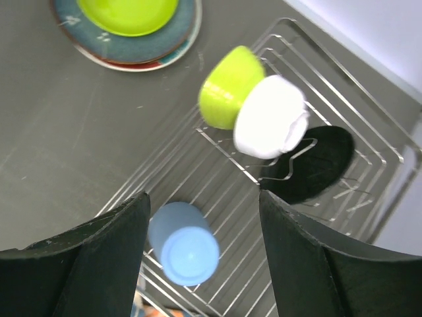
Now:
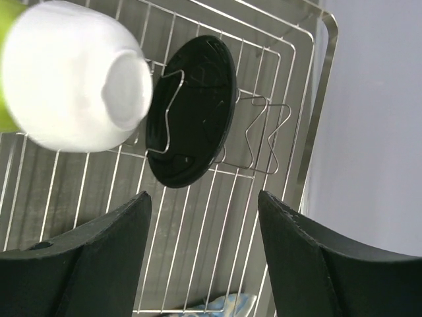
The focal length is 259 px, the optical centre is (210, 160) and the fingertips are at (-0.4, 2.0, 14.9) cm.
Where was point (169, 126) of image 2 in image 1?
[293, 166]
